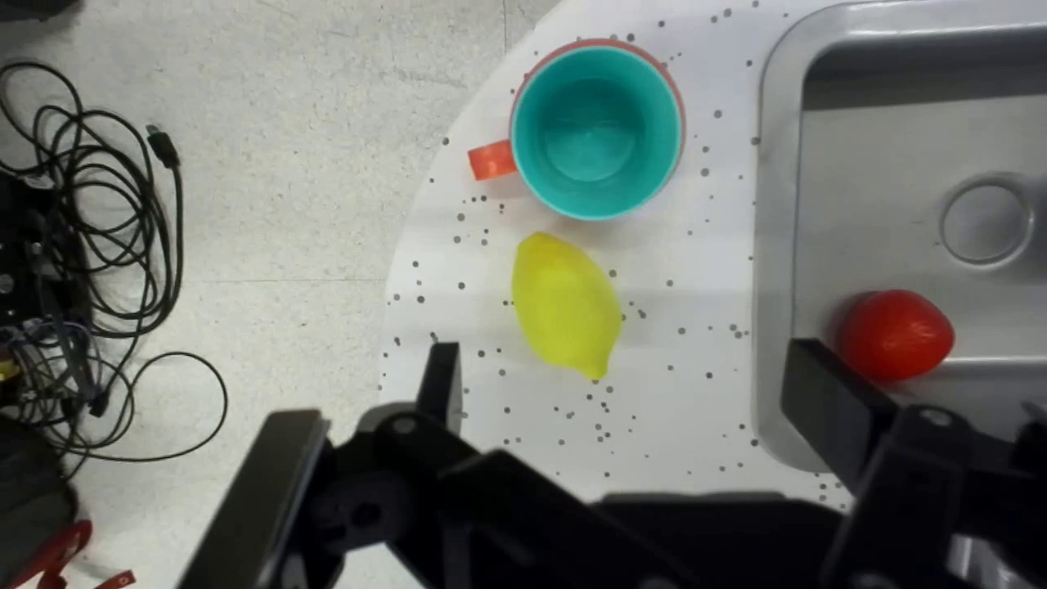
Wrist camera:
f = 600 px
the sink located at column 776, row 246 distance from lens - 0.24m
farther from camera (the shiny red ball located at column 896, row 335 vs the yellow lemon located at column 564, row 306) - the shiny red ball
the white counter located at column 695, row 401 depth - 0.26m
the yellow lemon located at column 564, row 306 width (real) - 0.04m
